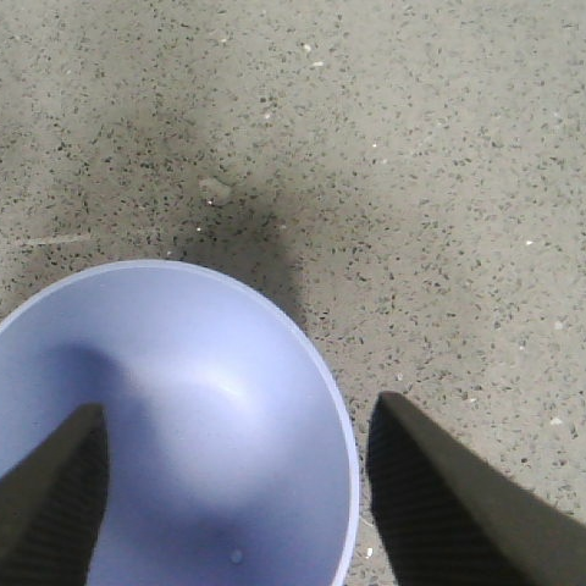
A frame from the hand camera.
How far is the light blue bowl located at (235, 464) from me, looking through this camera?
approximately 0.258 m
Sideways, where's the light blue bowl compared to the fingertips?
left 0.002 m
